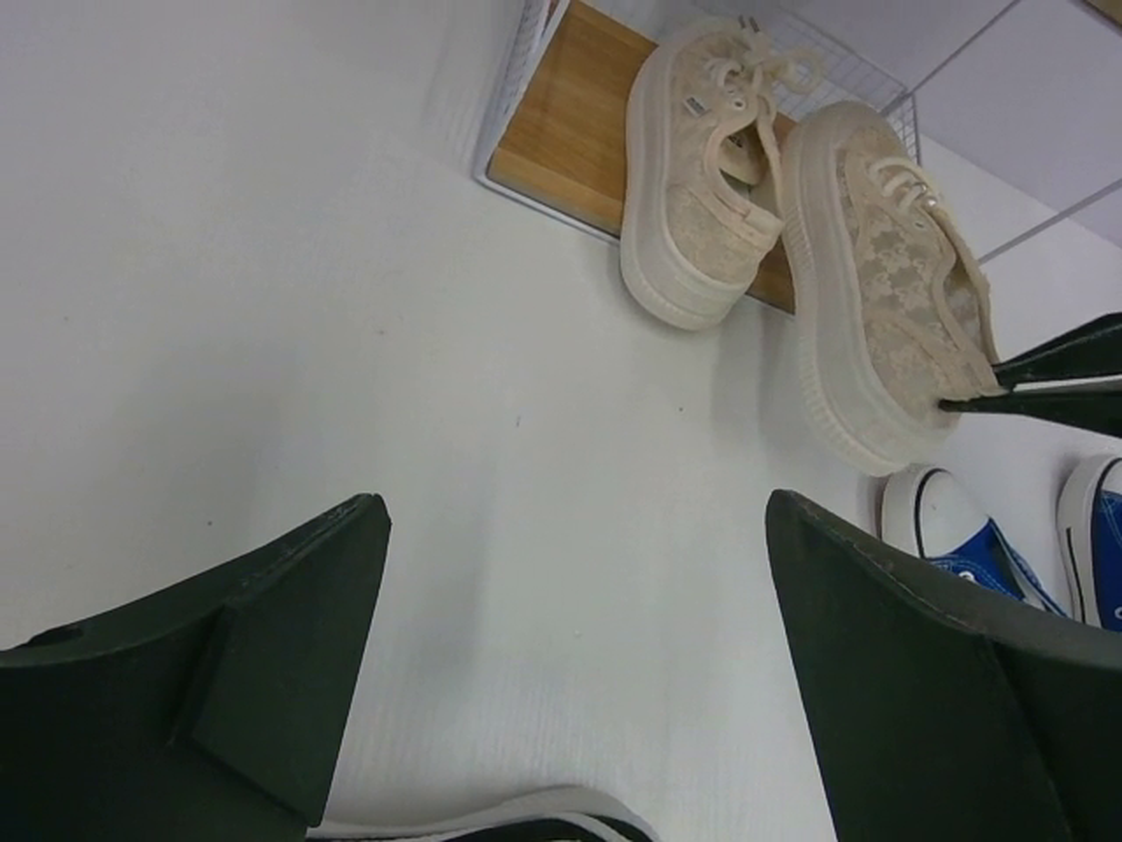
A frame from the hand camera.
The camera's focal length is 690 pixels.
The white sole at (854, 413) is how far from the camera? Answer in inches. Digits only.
13.4

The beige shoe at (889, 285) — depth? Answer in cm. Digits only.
35.2

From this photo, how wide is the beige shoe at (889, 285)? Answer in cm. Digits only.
9.9

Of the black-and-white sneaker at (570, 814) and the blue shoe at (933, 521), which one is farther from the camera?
blue shoe

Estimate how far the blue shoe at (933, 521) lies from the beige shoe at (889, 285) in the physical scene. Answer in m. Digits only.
0.172

